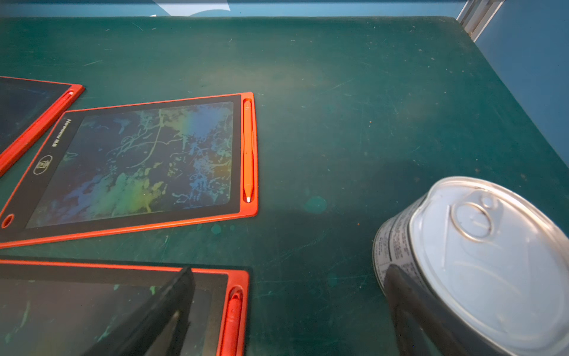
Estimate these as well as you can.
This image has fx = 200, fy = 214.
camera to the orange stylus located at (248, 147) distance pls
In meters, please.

0.208

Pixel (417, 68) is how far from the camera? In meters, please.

0.274

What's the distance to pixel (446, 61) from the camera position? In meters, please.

0.282

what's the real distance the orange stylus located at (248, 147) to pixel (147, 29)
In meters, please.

0.307

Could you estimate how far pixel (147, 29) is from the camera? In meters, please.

0.338

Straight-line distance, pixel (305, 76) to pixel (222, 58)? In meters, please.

0.125

